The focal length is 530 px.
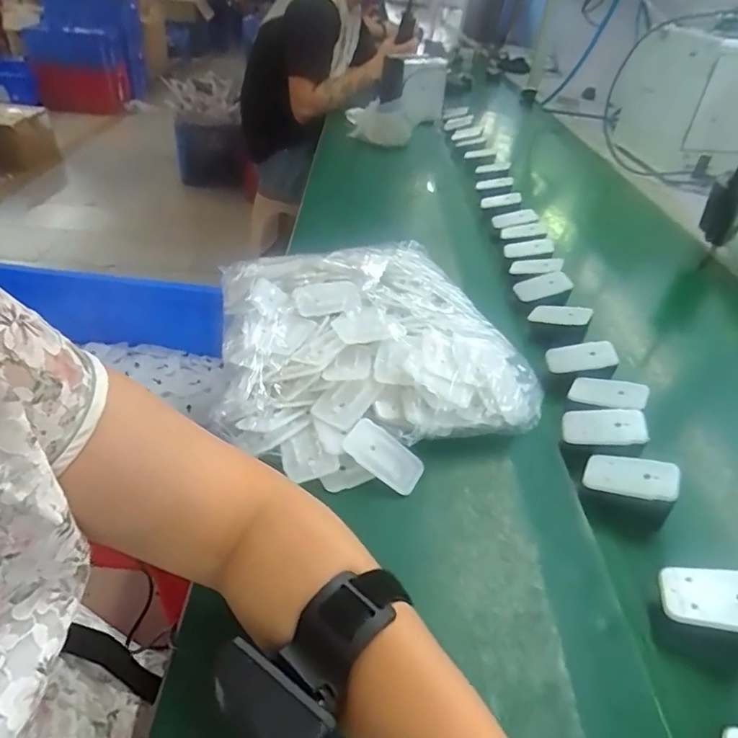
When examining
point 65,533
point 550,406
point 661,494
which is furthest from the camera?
point 550,406

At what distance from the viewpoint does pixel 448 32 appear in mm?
2146

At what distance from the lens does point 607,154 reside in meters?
1.143

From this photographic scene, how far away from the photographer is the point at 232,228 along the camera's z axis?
217.4cm

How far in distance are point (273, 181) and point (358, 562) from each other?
1393 millimetres

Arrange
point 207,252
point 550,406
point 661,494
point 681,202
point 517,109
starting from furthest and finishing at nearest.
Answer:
point 207,252 → point 517,109 → point 681,202 → point 550,406 → point 661,494

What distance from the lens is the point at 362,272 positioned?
586 millimetres

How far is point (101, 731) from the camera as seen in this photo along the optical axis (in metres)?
0.322

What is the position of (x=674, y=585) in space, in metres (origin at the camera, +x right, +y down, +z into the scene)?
(0.208, 0.147, 0.360)

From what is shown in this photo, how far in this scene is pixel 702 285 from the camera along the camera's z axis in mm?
838

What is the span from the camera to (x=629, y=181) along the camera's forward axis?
1022 mm

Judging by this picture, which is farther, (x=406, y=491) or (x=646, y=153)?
(x=646, y=153)

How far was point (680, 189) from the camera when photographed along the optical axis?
1.032 meters

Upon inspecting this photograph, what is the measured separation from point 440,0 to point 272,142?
1.589 m

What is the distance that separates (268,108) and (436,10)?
1464 millimetres

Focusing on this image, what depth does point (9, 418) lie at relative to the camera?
19.8cm

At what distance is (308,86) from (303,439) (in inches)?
39.52

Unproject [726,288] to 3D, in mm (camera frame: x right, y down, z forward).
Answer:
(525, -118, 777)

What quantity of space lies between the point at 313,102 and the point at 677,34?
725 millimetres

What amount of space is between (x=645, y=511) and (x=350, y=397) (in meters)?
0.254

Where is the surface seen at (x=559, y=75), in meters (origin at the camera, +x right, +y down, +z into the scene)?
(0.578, -0.891, 1.602)

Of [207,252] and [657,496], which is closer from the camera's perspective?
[657,496]

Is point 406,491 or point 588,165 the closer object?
point 406,491
